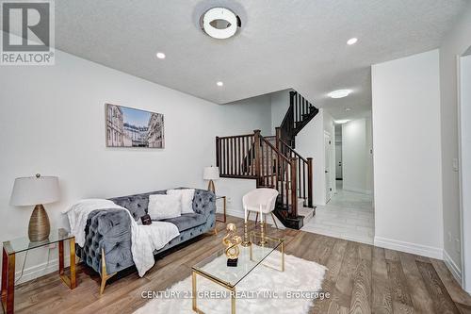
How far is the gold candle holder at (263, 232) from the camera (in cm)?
231.9
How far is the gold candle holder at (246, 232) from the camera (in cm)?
220.5
